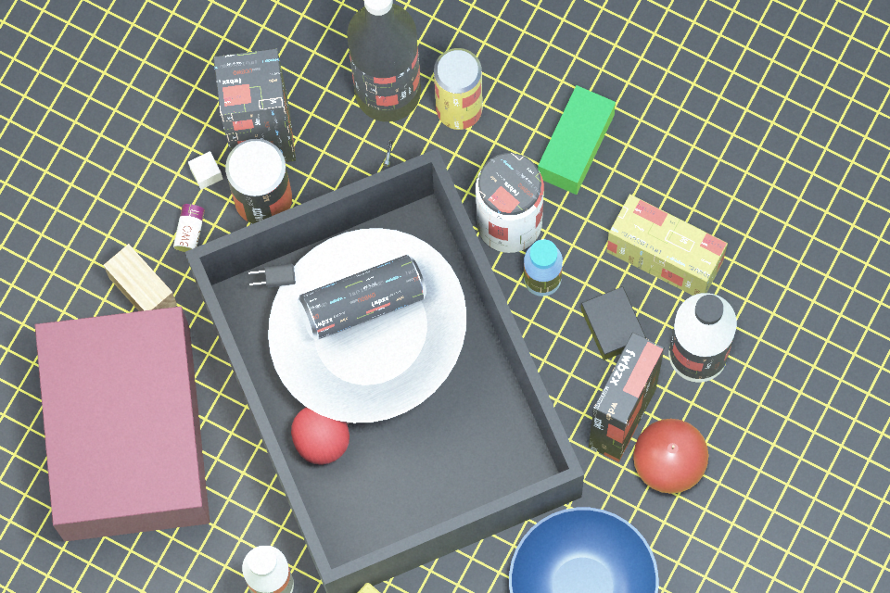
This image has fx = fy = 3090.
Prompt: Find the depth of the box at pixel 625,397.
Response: 3.25 m

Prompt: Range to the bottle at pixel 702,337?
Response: 3.30 m

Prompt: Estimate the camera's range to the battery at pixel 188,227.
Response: 3.48 m

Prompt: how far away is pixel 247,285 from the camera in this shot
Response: 3.48 m

